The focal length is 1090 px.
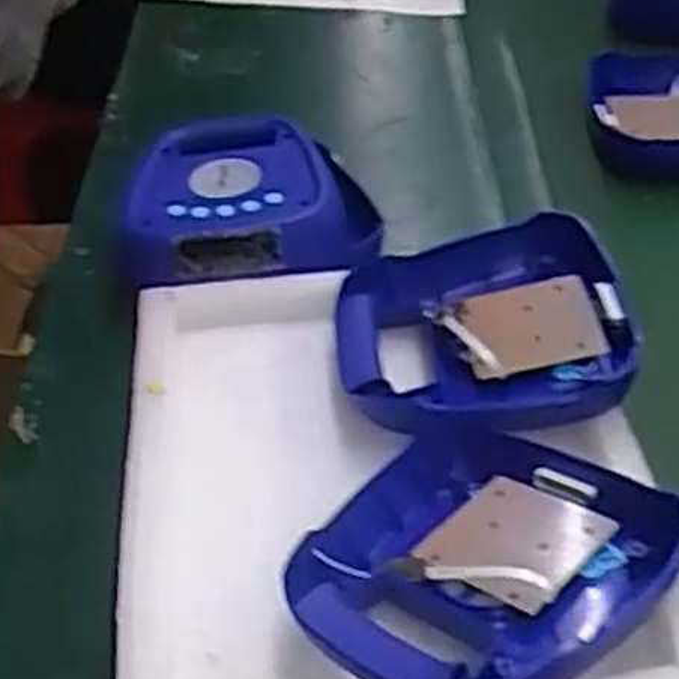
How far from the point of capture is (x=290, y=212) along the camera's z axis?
2.443 ft

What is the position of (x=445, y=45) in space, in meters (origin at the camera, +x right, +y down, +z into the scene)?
(0.103, -0.286, 1.066)

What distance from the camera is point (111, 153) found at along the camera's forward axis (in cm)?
92.7

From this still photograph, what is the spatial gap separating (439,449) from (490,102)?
1.627 feet

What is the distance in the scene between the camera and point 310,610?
1.674 feet

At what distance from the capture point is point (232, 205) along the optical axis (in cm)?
75.7

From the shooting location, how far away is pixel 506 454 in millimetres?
605

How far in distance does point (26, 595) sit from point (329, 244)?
0.311 meters

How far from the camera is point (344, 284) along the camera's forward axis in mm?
730

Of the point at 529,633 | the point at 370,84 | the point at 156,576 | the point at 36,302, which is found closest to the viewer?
the point at 529,633

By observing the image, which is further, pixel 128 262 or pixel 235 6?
pixel 235 6

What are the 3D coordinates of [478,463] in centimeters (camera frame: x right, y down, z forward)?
(7.7, 6.9, 60.8)

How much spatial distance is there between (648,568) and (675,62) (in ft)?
1.964

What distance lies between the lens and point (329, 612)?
51.0 centimetres

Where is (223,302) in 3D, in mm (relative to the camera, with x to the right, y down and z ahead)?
(-80, -25, 739)

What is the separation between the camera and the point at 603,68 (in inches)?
39.48

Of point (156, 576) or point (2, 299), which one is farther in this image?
point (2, 299)

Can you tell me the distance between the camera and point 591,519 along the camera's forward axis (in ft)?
1.833

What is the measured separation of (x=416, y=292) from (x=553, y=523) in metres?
0.216

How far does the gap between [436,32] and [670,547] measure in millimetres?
706

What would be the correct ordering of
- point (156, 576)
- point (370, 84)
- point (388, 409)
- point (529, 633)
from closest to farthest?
point (529, 633)
point (156, 576)
point (388, 409)
point (370, 84)

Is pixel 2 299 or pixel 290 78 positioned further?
pixel 2 299

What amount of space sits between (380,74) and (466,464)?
558mm
